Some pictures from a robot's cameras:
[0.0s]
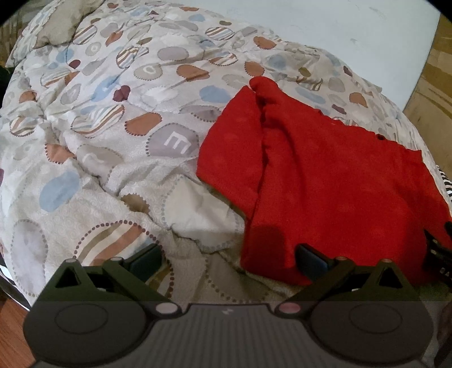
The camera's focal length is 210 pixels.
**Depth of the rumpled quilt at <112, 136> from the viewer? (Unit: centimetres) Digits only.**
22.0

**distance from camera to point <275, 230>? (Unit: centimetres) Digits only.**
15.0

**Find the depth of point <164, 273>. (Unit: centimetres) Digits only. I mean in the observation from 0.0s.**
13.3

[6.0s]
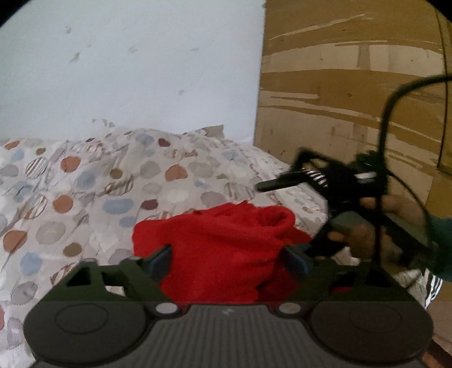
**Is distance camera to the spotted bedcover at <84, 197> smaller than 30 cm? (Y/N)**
N

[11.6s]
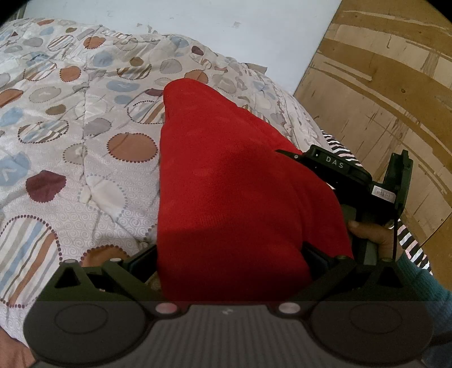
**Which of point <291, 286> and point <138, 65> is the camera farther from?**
point <138, 65>

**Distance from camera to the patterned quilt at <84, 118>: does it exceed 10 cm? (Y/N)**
Y

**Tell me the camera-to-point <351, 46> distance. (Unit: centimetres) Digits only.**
88.3

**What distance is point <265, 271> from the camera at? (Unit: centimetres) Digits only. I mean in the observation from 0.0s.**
14.0

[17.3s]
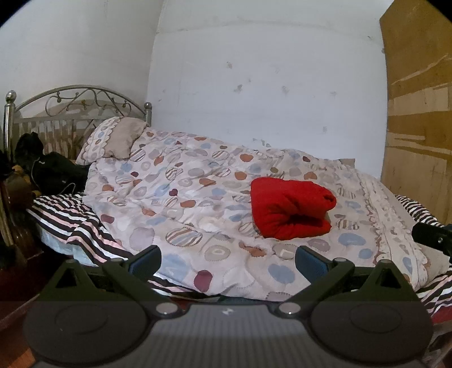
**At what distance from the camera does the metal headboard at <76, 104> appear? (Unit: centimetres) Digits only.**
111.7

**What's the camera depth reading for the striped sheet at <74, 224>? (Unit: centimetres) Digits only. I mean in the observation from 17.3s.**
50.9

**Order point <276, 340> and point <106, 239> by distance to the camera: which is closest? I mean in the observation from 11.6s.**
point <276, 340>

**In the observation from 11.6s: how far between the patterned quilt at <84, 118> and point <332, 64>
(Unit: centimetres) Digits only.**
142.9

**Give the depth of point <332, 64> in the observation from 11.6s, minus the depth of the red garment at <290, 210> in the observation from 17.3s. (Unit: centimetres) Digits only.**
62.2

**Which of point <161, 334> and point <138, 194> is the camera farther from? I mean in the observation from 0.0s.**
point <138, 194>

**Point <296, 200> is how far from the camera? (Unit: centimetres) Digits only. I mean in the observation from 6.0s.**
53.3

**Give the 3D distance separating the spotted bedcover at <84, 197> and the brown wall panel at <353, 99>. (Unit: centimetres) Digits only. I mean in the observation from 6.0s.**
114.3

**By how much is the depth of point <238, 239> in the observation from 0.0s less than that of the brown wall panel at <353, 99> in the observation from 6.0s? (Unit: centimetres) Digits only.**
66.1

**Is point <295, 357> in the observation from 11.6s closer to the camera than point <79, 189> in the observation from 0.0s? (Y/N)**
Y

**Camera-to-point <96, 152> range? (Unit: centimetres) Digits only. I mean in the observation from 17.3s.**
87.0

